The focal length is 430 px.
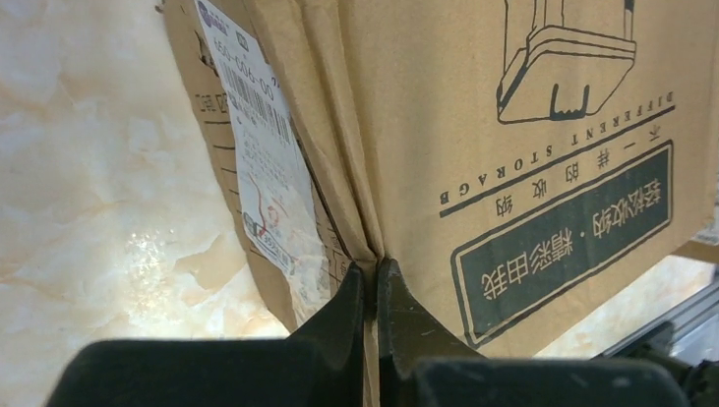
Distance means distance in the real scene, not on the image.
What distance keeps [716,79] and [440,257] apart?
188 millimetres

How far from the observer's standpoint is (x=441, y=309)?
0.515ft

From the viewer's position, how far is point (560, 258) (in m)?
0.183

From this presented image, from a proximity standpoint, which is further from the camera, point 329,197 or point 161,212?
point 161,212

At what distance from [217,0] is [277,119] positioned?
38 mm

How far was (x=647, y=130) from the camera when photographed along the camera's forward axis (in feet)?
0.638

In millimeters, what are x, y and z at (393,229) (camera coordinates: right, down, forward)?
(11, 9, 140)

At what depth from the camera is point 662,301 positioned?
59.3 cm

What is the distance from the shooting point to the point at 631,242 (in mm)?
206

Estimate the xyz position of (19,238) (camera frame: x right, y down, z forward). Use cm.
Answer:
(-15.4, 1.6, 19.6)

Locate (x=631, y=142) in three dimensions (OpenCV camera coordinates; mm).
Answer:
(126, -28, 191)

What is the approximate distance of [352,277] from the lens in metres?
0.125

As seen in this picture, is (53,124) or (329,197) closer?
(329,197)

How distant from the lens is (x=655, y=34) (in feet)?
0.594

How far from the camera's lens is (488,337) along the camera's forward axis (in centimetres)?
17.2

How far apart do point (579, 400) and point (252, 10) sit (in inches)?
4.38

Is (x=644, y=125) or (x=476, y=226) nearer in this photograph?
(x=476, y=226)

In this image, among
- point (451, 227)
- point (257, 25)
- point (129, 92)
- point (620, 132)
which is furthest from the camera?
point (129, 92)

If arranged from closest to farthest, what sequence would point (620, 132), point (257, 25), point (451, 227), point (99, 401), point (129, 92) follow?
point (99, 401)
point (257, 25)
point (451, 227)
point (620, 132)
point (129, 92)

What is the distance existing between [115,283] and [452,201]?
178 mm

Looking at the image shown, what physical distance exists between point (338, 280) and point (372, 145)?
0.049 metres

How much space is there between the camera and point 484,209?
0.157m

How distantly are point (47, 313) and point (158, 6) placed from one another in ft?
0.513
